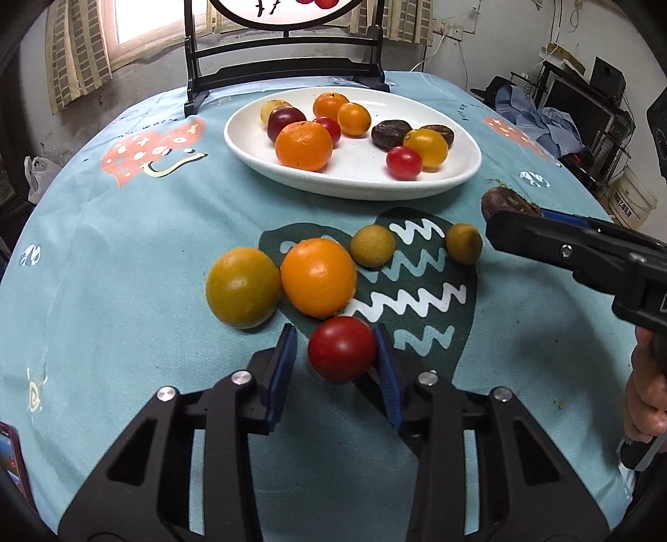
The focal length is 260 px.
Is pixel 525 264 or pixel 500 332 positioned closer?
pixel 500 332

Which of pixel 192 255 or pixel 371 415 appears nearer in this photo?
pixel 371 415

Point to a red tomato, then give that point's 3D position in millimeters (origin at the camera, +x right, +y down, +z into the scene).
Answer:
(342, 349), at (4, 34, 99)

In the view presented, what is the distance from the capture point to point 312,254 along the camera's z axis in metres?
0.118

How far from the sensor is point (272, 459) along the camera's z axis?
0.284ft

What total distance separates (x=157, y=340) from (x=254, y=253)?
0.077 meters

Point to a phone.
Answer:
(13, 463)

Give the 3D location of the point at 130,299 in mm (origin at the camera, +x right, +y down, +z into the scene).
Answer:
(-130, 23, 125)

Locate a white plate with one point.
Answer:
(455,125)

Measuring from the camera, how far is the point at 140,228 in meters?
0.160

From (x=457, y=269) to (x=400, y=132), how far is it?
0.141 m

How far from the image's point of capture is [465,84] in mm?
960

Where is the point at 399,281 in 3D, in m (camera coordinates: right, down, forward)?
(0.040, 0.010, 0.152)

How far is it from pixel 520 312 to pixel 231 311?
0.177m

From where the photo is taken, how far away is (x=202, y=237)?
15.8cm

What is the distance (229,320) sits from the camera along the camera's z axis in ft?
0.358

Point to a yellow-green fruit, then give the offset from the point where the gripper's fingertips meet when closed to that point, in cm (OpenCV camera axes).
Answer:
(243, 287), offset (-3.9, -2.5, -2.4)

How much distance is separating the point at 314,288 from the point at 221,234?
3.43 inches

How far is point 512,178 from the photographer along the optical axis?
0.231 meters

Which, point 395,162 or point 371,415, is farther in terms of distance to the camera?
point 395,162

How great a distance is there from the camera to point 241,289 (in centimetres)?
10.6
